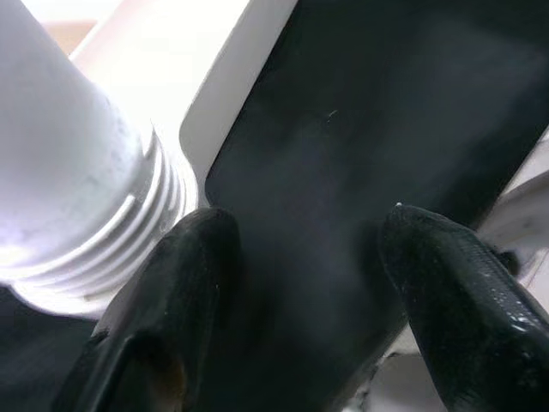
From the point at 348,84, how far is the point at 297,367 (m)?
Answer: Estimated: 0.12 meters.
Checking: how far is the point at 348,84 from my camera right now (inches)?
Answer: I'd estimate 6 inches.
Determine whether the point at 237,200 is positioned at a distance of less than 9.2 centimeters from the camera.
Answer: No.
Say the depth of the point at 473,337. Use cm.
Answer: It's about 6 centimeters away.
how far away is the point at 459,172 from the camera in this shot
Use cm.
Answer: Looks like 13 centimeters.
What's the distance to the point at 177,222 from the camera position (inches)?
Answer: Roughly 3 inches.
